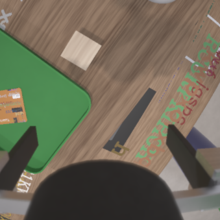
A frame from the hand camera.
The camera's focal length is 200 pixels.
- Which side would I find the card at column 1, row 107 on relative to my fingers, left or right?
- Left!
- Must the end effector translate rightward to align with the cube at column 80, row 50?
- No.
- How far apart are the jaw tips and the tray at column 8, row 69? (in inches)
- 7.9 in from the fingertips.
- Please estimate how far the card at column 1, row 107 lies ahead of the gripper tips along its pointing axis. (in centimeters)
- I'd say 14.1 cm.
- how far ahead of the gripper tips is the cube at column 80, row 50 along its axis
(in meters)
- About 0.114 m, forward only.
